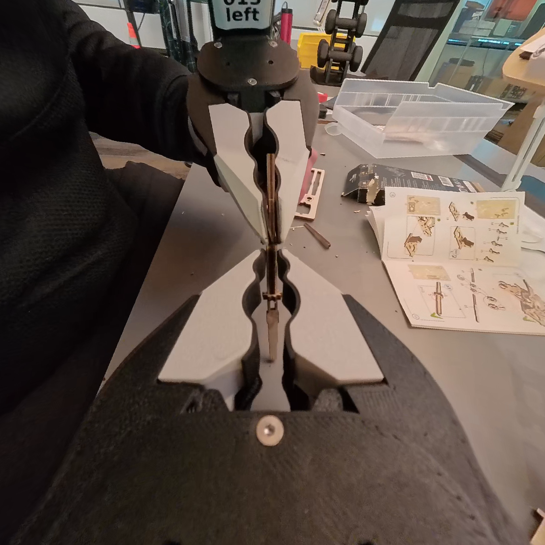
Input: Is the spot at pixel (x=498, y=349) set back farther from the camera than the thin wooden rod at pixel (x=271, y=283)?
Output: Yep.
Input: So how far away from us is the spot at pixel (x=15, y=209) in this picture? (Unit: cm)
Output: 12.9 cm.
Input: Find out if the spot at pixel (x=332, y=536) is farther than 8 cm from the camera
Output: Nope.
